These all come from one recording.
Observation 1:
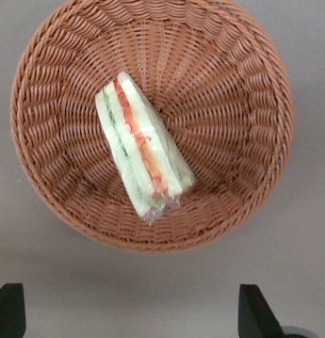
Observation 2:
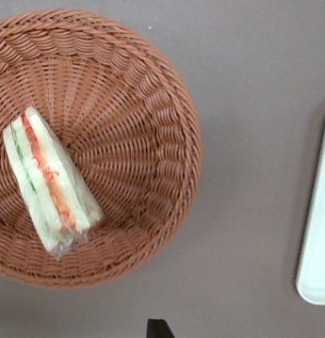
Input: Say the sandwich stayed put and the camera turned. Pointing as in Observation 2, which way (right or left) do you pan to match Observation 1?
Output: Left.
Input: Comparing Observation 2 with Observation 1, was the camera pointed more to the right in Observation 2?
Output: Yes.
